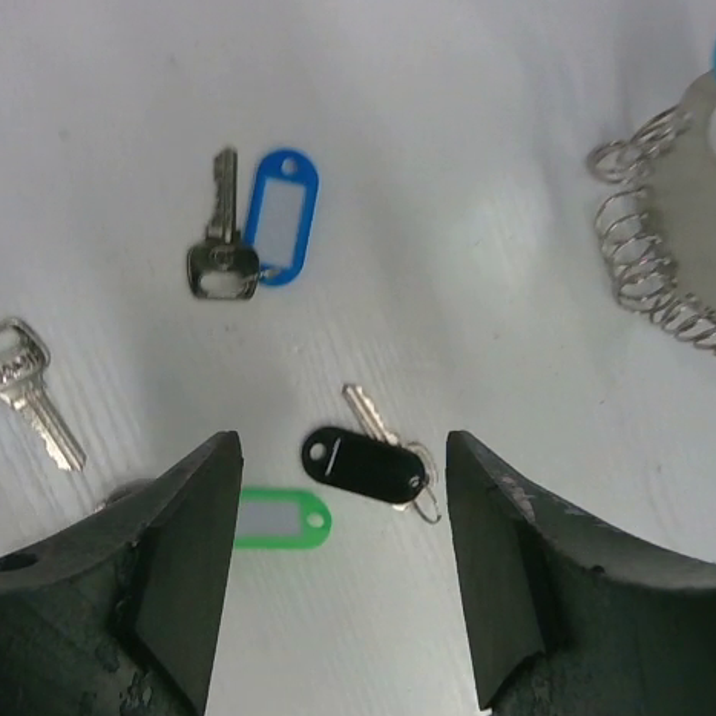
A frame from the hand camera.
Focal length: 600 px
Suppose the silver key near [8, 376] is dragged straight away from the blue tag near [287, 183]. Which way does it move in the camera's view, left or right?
left
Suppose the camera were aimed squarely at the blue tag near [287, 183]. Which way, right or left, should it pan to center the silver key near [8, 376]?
left
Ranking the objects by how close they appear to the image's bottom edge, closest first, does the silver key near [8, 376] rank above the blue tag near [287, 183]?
yes
